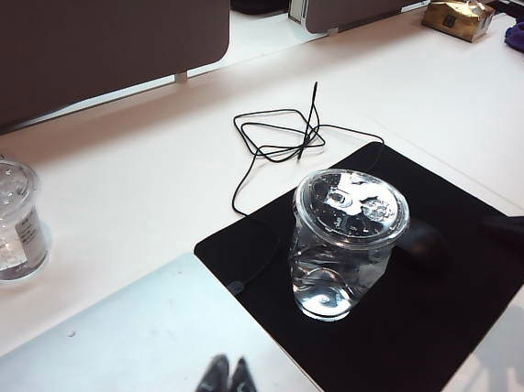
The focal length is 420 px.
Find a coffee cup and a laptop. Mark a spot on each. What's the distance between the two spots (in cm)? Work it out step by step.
Coffee cup: pixel (342, 251), depth ~ 34.2 cm
Laptop: pixel (137, 353), depth ~ 37.6 cm
Gap across the image ~ 20.3 cm
Depth gap = 37.6 - 34.2 = 3.4 cm
Total distance = sqrt(gap across the image**2 + depth gap**2) = sqrt(20.3**2 + 3.4**2) = 20.6 cm
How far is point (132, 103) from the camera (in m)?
0.698
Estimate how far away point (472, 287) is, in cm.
47.8
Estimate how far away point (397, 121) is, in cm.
72.3
